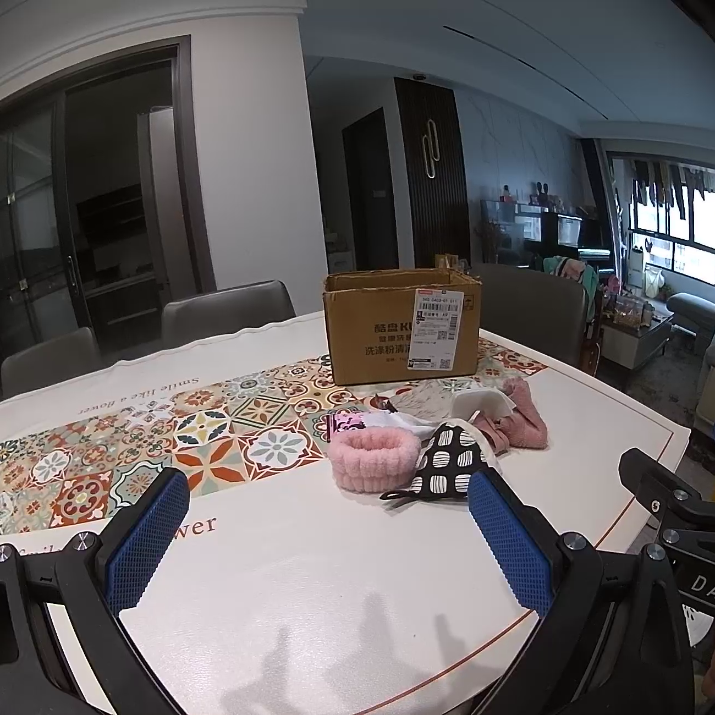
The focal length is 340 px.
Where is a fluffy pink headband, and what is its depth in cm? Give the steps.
Position in the image: (372, 460)
Edges: (329, 460), (418, 460)
Size in pixels = 418 - 329 = 89 px
Physical size ≈ 8.3 cm
Distance = focal length × physical size / size in pixels = 340 × 8.3 / 89 = 31.7 cm
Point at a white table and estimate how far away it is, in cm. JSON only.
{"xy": [311, 594], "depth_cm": 22.5}
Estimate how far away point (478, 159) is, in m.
2.600
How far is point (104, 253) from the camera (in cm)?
298.5
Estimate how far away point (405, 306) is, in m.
0.467
